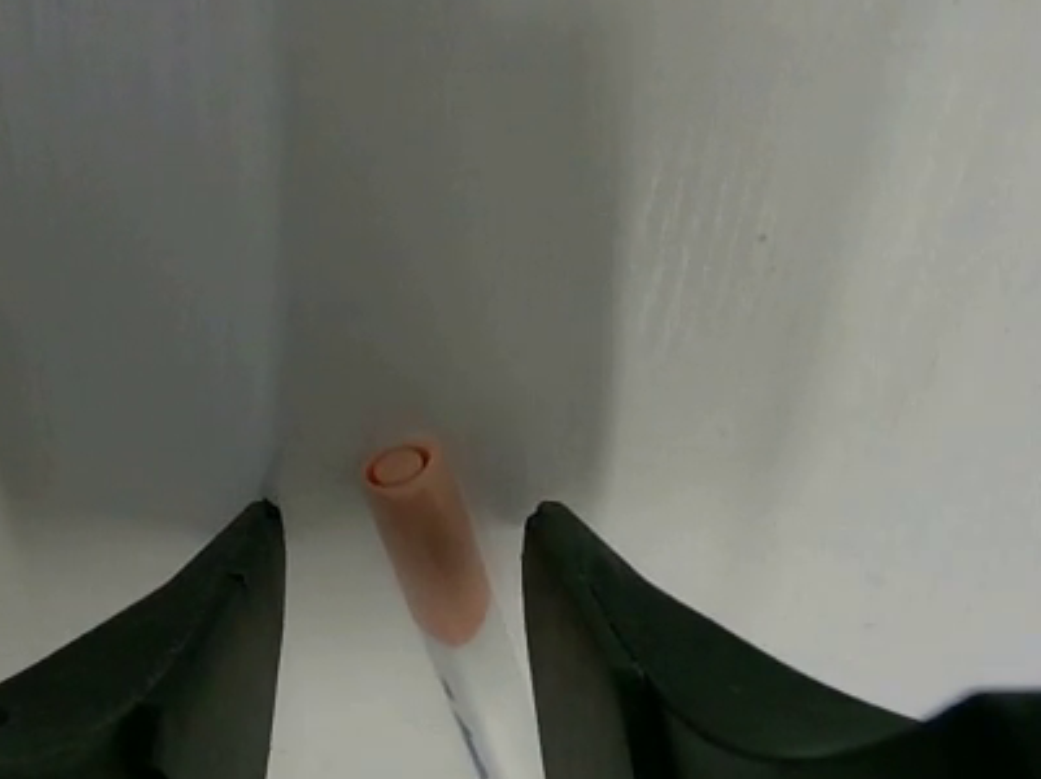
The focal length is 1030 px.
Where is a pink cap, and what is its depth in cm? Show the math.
Location: (416, 505)
Endpoints: (391, 558), (471, 528)
Size in the image = sqrt((471 - 391)**2 + (558 - 528)**2) = 85 px
True size ~ 1.3 cm
Distance from the camera = focal length * true size / size in the image = 1030 * 1.3 / 85 = 15.8 cm
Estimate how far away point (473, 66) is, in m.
0.118
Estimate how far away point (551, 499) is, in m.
0.151
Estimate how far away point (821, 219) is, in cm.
13.2
